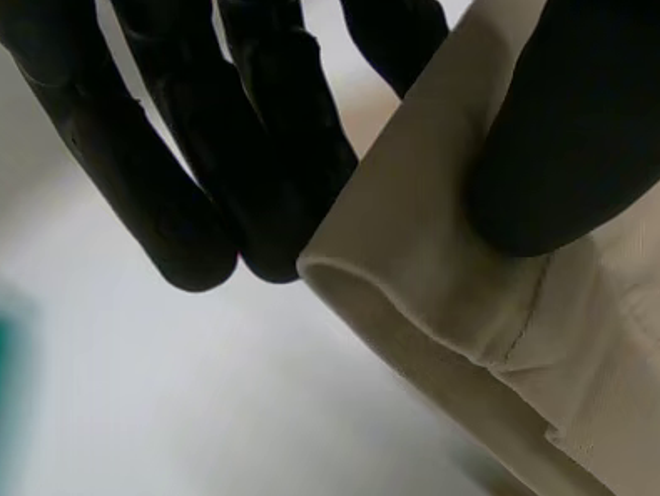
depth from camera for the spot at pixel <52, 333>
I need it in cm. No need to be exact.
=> 48 centimeters
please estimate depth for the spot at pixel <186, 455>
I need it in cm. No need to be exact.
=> 36 centimeters
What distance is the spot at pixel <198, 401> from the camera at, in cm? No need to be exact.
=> 39 centimeters
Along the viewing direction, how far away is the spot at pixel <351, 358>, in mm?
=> 382 millimeters
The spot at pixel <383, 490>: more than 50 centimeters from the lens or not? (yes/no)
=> no
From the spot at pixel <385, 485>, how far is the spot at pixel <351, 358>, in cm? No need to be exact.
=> 8 centimeters
